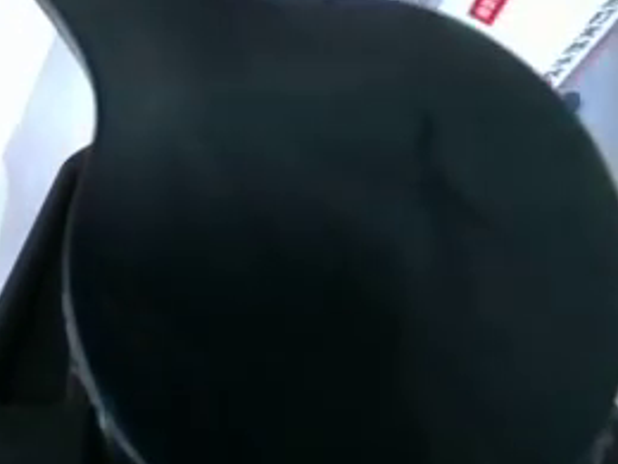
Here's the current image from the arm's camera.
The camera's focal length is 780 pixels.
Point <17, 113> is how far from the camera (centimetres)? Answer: Roughly 23.9 cm
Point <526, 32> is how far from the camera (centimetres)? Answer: Roughly 17.9 cm
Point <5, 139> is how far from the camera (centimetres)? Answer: Roughly 23.6 cm
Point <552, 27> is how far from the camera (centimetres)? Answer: Roughly 17.8 cm
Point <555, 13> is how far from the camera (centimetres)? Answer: Roughly 17.3 cm
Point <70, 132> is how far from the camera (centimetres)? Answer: Roughly 25.3 cm
